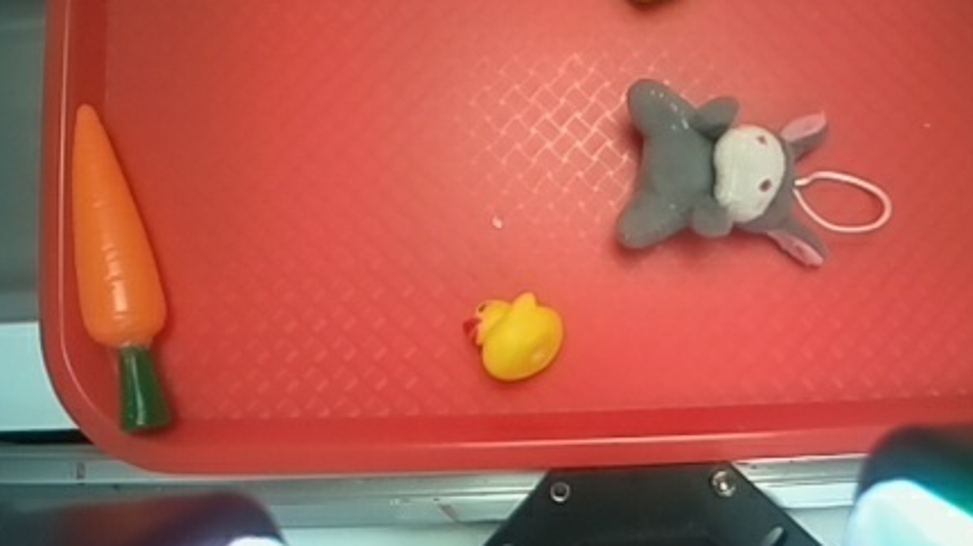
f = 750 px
Distance of the red tray at [310, 62] relative to the gray animal at [719, 165]?
1. 16.6 centimetres 2. 49.2 centimetres 3. 84.9 centimetres 4. 28.6 centimetres

1

Set the gripper width for the yellow rubber duck at [515, 335]: how wide is it?
1. 3.1 centimetres 2. 4.6 centimetres

1

From this vantage point, how far off is the orange carrot at [118, 258]?
1. 26.8 centimetres 2. 16.3 centimetres

1

depth of the gray animal at [719, 165]
1. 25.7 centimetres 2. 102.0 centimetres 3. 51.2 centimetres

1

